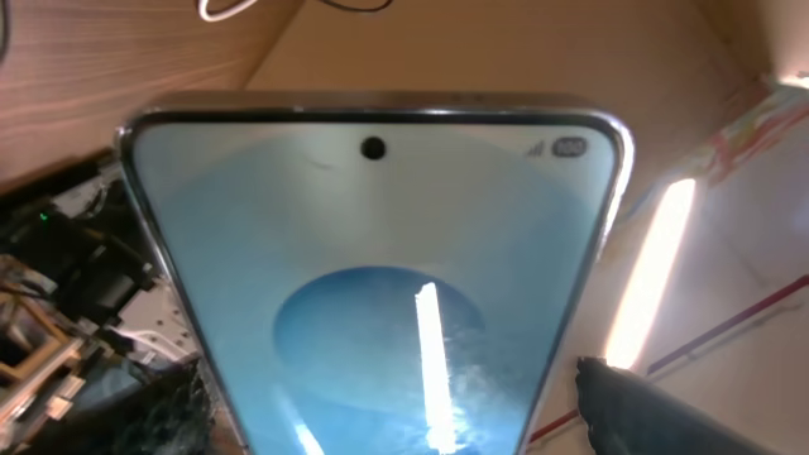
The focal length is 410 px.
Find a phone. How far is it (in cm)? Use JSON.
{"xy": [377, 223], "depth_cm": 7.2}
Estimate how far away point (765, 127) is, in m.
2.053
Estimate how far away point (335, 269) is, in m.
0.077
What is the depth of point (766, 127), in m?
2.052
